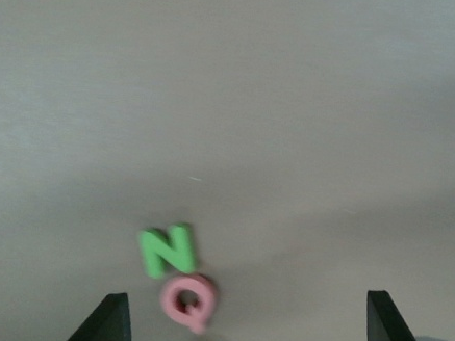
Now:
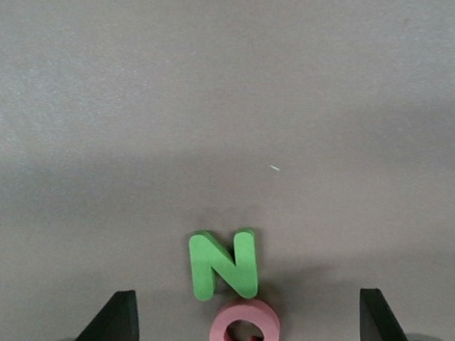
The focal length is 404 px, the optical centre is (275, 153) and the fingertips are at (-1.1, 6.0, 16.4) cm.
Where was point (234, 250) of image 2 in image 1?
[173, 240]
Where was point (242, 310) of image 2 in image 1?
[183, 281]
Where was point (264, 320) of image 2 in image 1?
[202, 288]
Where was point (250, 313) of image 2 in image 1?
[189, 283]
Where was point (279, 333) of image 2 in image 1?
[215, 296]
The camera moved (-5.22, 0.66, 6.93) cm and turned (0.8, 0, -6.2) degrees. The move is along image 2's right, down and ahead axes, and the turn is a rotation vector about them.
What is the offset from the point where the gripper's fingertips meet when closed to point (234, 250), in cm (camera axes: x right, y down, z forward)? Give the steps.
Same point in image 1: (173, 240)
Lens distortion: small
Corrected for the turn = (173, 240) rotated by (-0.8, 0, 6.2) degrees = (164, 234)
Shift in x = 164 - 234 = -70 px
Pixels from centre = 164 - 275 = -111 px
Depth = (focal length × move right - pixels from centre × move ahead) / shift = (404 × (-5.22) - (-111) × 6.93) / (-70) = (-2108.88 - (-769.23)) / (-70) = -1339.65 / (-70) = 19.1 cm
Right of the camera = (x - centre x) × depth / focal length = (234 - 275) × 19.1 / 404 = -1.9 cm
Down from the camera = (y - centre y) × depth / focal length = (250 - 153) × 19.1 / 404 = 4.6 cm
From the fingertips = (right, down, depth) - fingertips = (-1.9, 4.6, 19.1) - (-1.1, 6.0, 16.4) = (-0.8, -1.4, 2.7) cm
Between the fingers? no
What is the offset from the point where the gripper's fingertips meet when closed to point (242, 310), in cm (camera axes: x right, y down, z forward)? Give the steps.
Same point in image 1: (183, 281)
Lens distortion: small
Corrected for the turn = (183, 281) rotated by (-0.8, 0, 6.2) degrees = (169, 276)
Shift in x = 169 - 242 = -73 px
Pixels from centre = 169 - 275 = -106 px
Depth = (focal length × move right - pixels from centre × move ahead) / shift = (404 × (-5.22) - (-106) × 6.93) / (-73) = (-2108.88 - (-734.58)) / (-73) = -1374.3 / (-73) = 18.8 cm
Right of the camera = (x - centre x) × depth / focal length = (242 - 275) × 18.8 / 404 = -1.5 cm
Down from the camera = (y - centre y) × depth / focal length = (310 - 153) × 18.8 / 404 = 7.3 cm
From the fingertips = (right, down, depth) - fingertips = (-1.5, 7.3, 18.8) - (-1.1, 6.0, 16.4) = (-0.4, 1.3, 2.4) cm
Between the fingers? no
